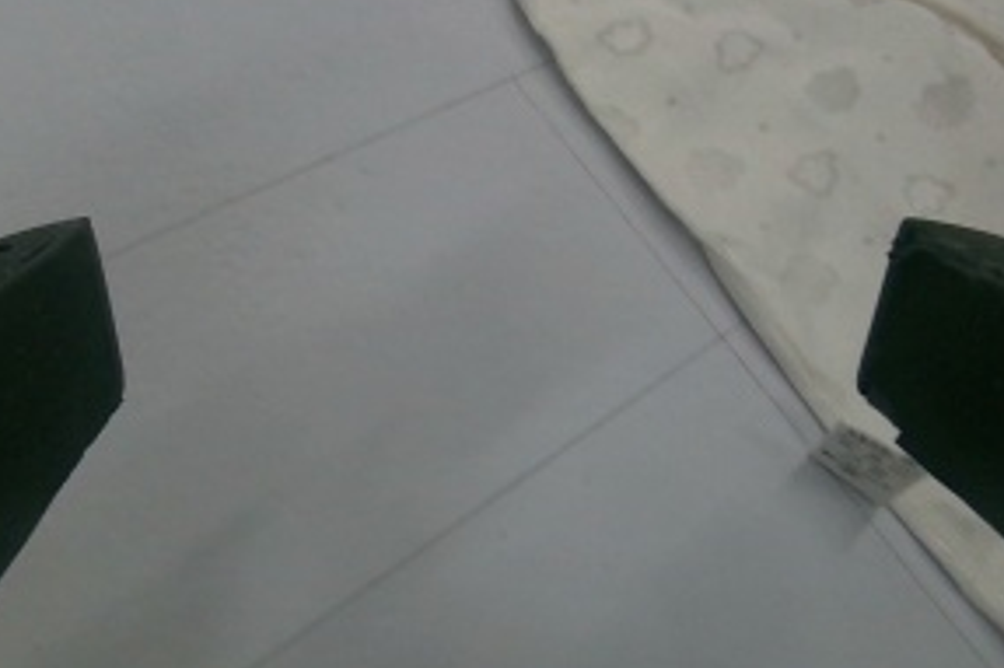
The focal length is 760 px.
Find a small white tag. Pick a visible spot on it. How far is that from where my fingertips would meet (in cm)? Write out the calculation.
Where the fingertips would meet: pixel (470, 282), depth ≈ 10.8 cm
Small white tag: pixel (862, 466), depth ≈ 17.3 cm
Ahead = object depth − fingertip depth = 17.3 − 10.8 = 6.5 cm
Right of the fingertips ≈ 9.2 cm
Down from the fingertips ≈ 3.9 cm
Distance = √(ahead² + right² + down²) = √(6.5² + 9.2² + 3.9²) = 11.9 cm
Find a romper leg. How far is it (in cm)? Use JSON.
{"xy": [785, 106], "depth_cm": 22.3}
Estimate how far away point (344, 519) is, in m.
0.158
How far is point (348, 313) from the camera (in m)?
0.177
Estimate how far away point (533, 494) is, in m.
0.168
